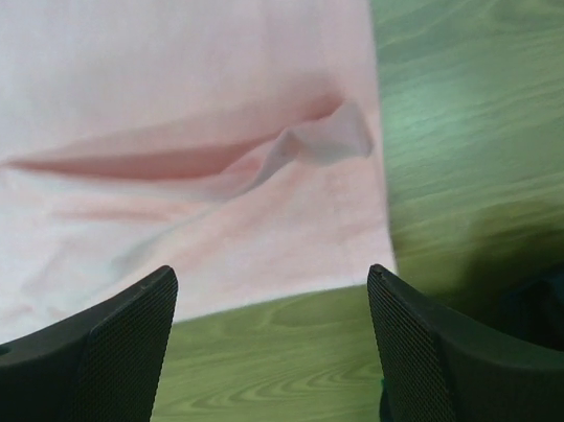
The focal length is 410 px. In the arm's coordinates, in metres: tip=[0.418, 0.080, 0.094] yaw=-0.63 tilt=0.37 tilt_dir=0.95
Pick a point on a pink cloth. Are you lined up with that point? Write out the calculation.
Pink cloth: at (150, 117)
Going straight down, the gripper lands at: (275, 185)
Gap right in the picture ~ -0.060 m
Gap up in the picture ~ 0.038 m
Picture right, in the arm's axes = (cos(yaw), sin(yaw)) = (cos(-0.63), sin(-0.63)) = (0.808, -0.589)
Picture up, in the arm's axes = (-sin(yaw), cos(yaw)) = (0.589, 0.808)
Move = gap right * picture right + gap up * picture up = -0.060 * (0.808, -0.589) + 0.038 * (0.589, 0.808) = (-0.026, 0.066) m
Target = tip + move = (0.418, 0.080) + (-0.026, 0.066) = (0.392, 0.146) m
Length of the move = sqrt((-0.026)**2 + 0.066**2) = 0.071 m
Lined up (within 0.02 m)? 0.071 >= 0.02, so no
